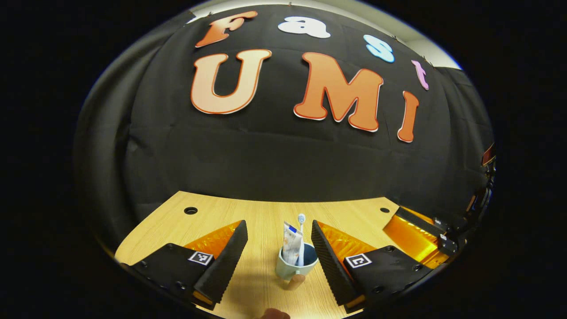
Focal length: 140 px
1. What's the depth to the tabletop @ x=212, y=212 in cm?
48.0 centimetres
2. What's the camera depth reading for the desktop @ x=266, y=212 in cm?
54.6 centimetres
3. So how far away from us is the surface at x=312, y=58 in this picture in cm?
39.1 centimetres
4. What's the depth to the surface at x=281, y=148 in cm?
54.6 centimetres
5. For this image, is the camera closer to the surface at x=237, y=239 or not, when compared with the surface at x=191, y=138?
yep
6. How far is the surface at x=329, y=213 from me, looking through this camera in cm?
56.3 centimetres
